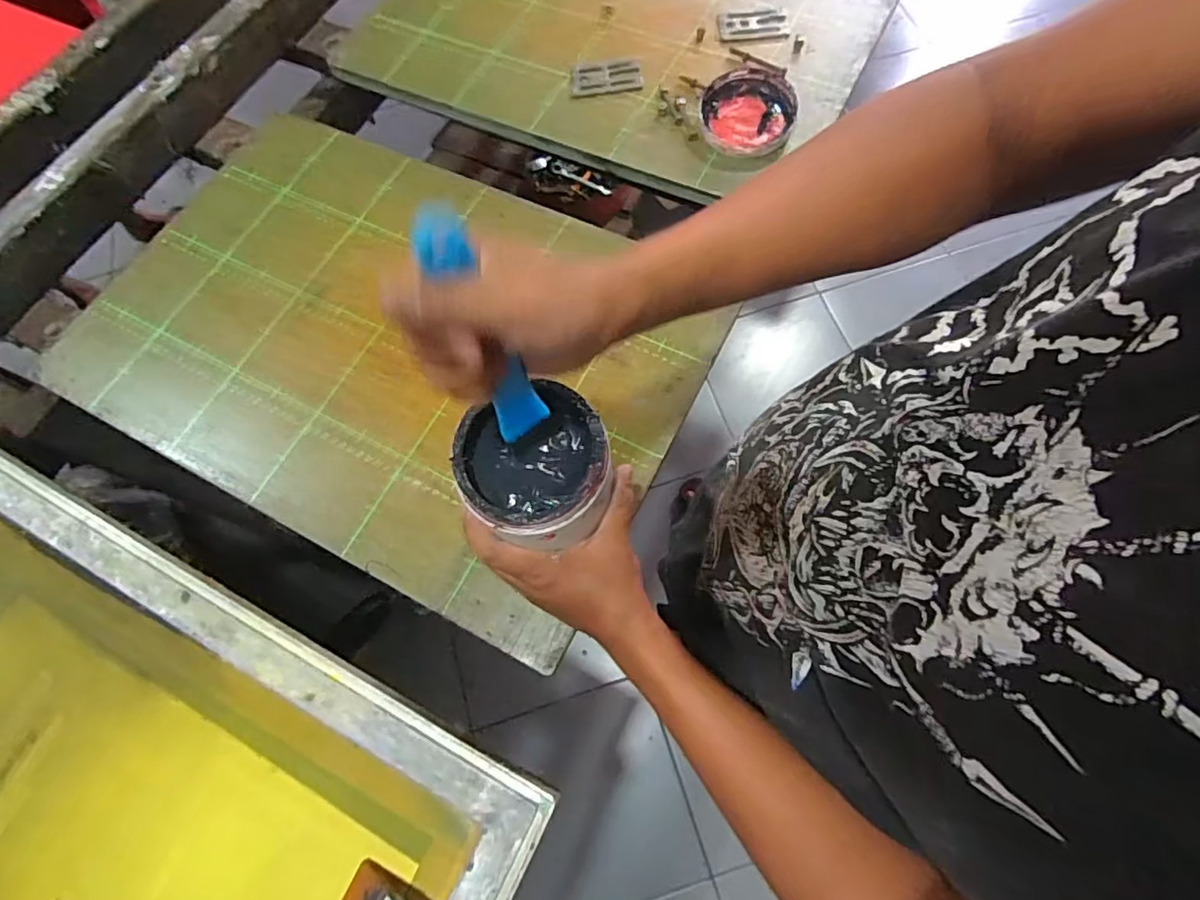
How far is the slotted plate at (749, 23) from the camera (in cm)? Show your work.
Edge pixels: (717, 29), (788, 22)
Real size: about 8.7 cm
Size in the image = sqrt((788 - 717)^2 + (29 - 22)^2) = 71 px
Focal length: about 570 px
Distance = focal length * real size / size in the image = 570 * 8.7 / 71 = 69.8 cm
